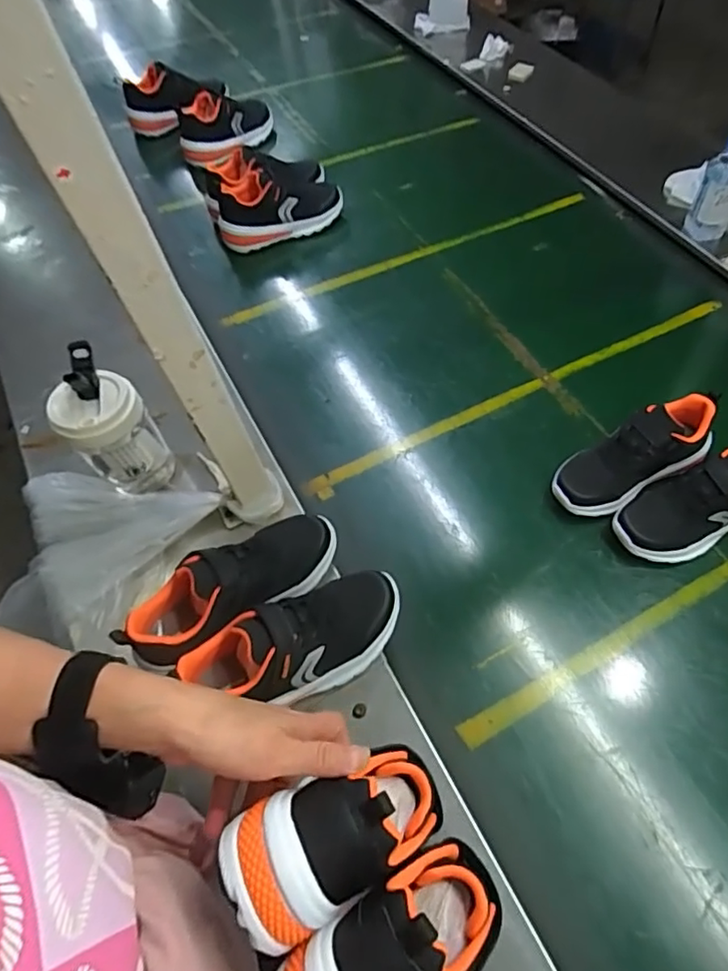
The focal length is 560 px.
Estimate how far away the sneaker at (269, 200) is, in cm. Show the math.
Opposite edges: (212, 198), (343, 198)
Real size across the view ~ 23.0 cm
Apparent size = 343 - 212 = 131 px
Distance = focal length * real size / apparent size = 560 * 23.0 / 131 = 98.3 cm
